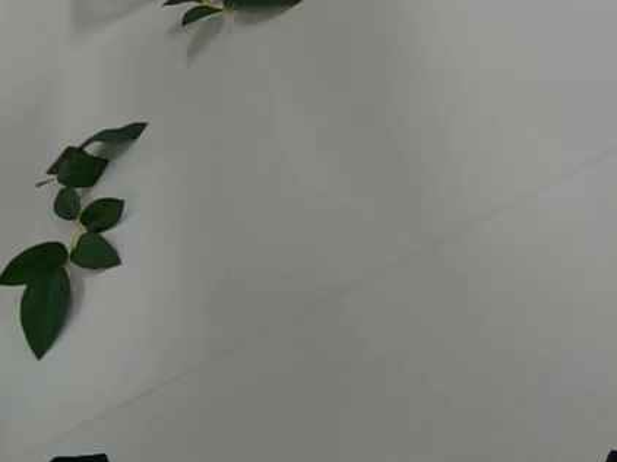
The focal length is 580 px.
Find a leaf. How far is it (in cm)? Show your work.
Position in the image: (28, 265)
Edge pixels: (25, 250), (37, 275)
Size in pixels = sqrt((37 - 25)**2 + (275 - 250)**2) = 28 px
Physical size ~ 2.4 cm
Distance = focal length * physical size / size in pixels = 580 * 2.4 / 28 = 49.7 cm
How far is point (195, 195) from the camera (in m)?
0.49
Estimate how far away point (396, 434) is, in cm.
33.2
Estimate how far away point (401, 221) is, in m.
0.41
